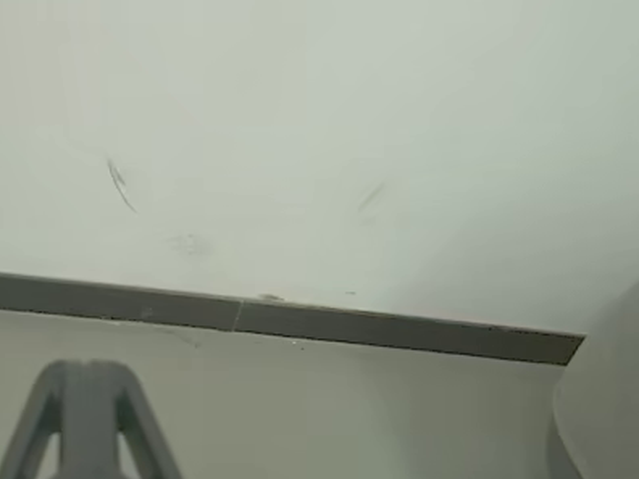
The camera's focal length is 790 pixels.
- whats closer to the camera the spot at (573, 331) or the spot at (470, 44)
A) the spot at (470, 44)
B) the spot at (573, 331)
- A
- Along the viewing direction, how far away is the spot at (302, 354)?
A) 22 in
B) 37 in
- B
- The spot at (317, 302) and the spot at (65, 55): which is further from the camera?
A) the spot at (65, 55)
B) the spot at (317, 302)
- B
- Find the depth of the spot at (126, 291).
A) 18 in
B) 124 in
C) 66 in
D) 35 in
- D
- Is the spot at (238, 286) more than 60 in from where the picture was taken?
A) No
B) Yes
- A
